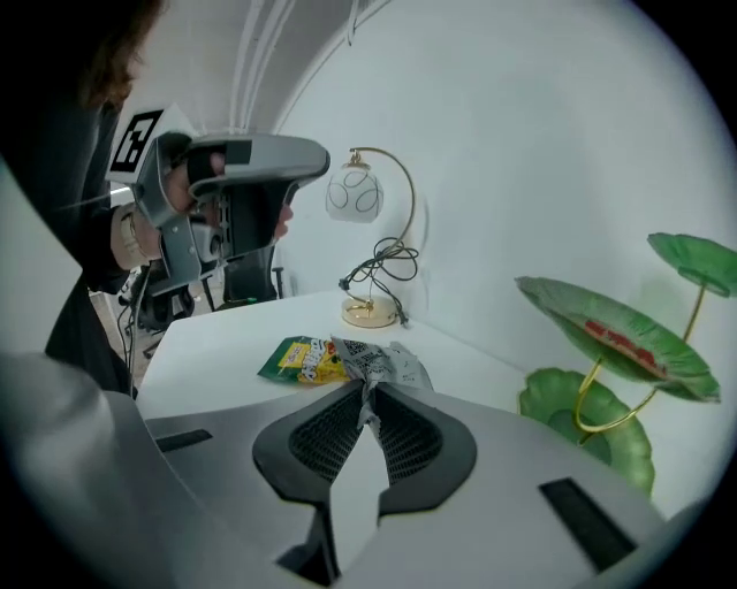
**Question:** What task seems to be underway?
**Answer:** Picking up crinkled packets or wrappers

**Question:** i need the depth for the crinkled silver packet at (377, 361)
Measure in cm. Answer in a sentence.
**Answer:** It's 11.3 cm away.

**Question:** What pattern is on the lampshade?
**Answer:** Dark looping ovals

**Question:** Report the point-to-point distance between the crinkled silver packet at (377, 361) and the point at (274, 396). Measure in cm. Answer in a sentence.
**Answer:** It's about 20.1 cm.

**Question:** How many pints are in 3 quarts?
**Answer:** 6 pints

**Question:** How far is the point at (492, 198) from where the picture was taken (cm)? Tell me briefly.
**Answer:** Close to 26.2 cm.

**Question:** Is the point at (412, 273) or the point at (248, 379) the nearer one? Tell me briefly.
**Answer:** The point at (248, 379), it seems.

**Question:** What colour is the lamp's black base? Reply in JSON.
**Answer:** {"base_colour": "gold", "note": "the lamp's base is gold, not black"}

